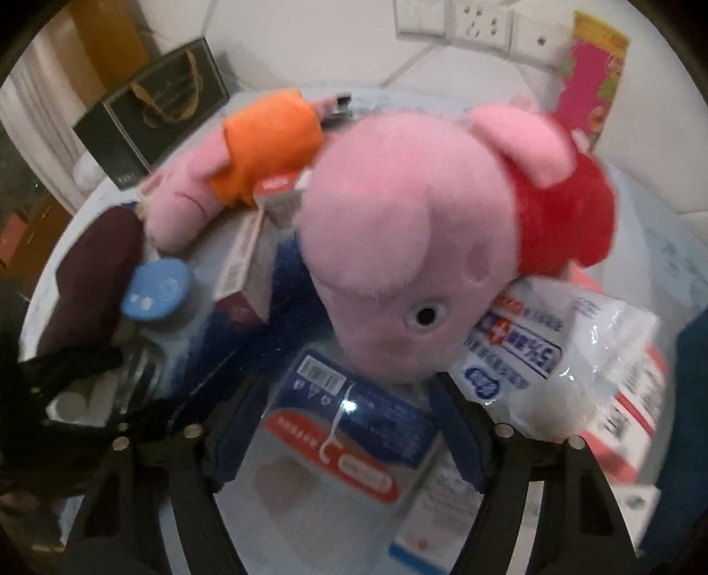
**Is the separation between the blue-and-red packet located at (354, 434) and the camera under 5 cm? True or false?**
False

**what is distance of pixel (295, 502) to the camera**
Approx. 12.5 cm

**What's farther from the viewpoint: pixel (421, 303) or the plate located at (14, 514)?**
The camera can't see the plate from here.

